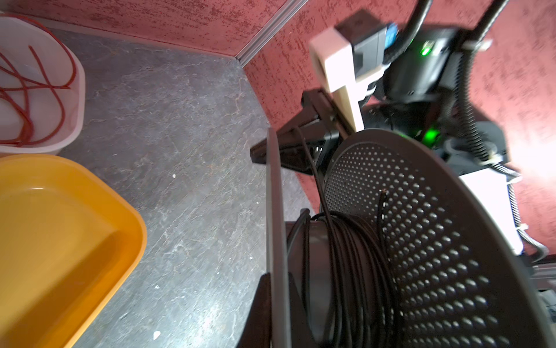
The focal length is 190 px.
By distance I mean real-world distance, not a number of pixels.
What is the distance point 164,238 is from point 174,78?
1.143ft

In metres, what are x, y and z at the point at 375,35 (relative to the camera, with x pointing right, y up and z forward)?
(0.065, 0.084, 0.128)

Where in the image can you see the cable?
[346,271]

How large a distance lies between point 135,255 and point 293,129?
24.9 centimetres

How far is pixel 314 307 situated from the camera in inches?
3.80

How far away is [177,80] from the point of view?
0.477 metres

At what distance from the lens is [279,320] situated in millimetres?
61

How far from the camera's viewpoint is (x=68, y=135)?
0.780ft

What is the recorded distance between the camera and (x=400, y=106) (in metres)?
0.226

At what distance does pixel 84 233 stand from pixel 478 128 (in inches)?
18.90

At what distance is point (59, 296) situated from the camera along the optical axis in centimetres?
22.8

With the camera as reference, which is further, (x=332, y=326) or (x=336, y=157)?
(x=336, y=157)

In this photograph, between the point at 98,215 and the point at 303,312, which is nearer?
the point at 303,312

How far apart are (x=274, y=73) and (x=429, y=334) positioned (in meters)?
0.797

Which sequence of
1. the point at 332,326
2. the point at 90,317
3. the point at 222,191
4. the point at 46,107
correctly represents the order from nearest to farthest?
the point at 332,326 → the point at 90,317 → the point at 46,107 → the point at 222,191

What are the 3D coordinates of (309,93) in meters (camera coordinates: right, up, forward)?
(0.038, 0.083, 0.219)

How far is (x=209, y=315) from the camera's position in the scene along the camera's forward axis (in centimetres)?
35.3

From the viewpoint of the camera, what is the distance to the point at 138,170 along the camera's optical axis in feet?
1.128
